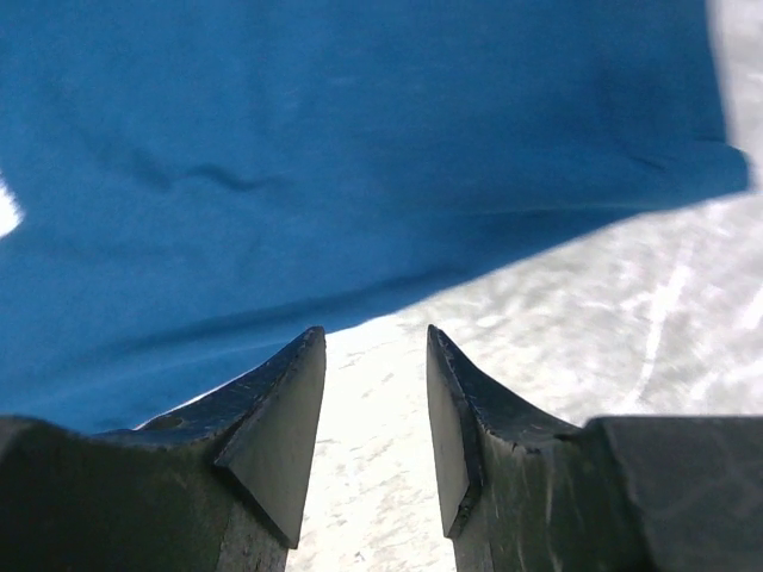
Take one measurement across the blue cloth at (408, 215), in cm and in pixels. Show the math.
Actual span ≈ 25.5 cm
Edges: (25, 215), (630, 215)
Span in pixels = 630 - 25 = 605 px
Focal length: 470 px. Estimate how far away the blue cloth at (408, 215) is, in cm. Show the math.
Distance from the camera = focal length * actual span / span in pixels = 470 * 25.5 / 605 = 19.8 cm
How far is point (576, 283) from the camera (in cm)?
21.2
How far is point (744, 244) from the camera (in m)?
0.205
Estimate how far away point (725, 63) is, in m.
0.177
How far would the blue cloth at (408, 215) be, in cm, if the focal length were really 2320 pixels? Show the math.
Distance from the camera = focal length * actual span / span in pixels = 2320 * 25.5 / 605 = 97.8 cm
